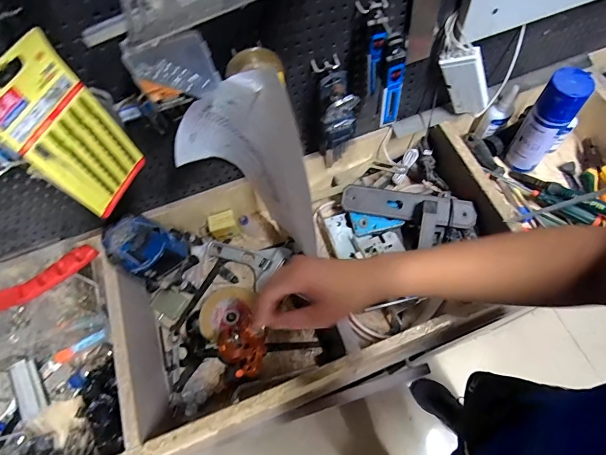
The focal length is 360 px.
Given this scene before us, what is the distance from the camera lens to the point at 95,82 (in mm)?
427

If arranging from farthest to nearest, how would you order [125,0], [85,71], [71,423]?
[71,423]
[85,71]
[125,0]

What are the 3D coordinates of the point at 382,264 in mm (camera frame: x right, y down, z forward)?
(89, 41, 391)

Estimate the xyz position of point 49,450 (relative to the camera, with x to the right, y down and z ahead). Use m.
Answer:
(-0.370, 0.328, 0.568)

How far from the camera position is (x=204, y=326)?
62.6 centimetres

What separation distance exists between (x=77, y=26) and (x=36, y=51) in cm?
6.8

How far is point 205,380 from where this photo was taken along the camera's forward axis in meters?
0.60

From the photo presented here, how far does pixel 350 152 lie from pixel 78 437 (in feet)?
2.03

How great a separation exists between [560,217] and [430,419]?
3.406 ft

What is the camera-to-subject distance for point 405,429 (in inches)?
52.95

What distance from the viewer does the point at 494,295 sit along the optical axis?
37.4cm

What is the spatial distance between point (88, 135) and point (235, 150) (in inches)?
7.96

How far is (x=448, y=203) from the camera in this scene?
61.3cm

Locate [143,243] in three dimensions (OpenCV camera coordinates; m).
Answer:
(-0.230, 0.023, 0.553)

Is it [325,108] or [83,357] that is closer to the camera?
[325,108]

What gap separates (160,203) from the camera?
635 mm

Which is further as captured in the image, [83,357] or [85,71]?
[83,357]

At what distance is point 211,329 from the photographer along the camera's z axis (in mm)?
622

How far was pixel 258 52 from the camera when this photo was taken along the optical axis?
0.42 meters

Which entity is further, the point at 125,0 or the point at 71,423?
the point at 71,423

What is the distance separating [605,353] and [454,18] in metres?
1.29

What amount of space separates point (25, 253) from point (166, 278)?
0.22m

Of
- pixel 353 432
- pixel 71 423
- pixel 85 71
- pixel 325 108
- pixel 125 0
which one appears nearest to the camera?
pixel 125 0
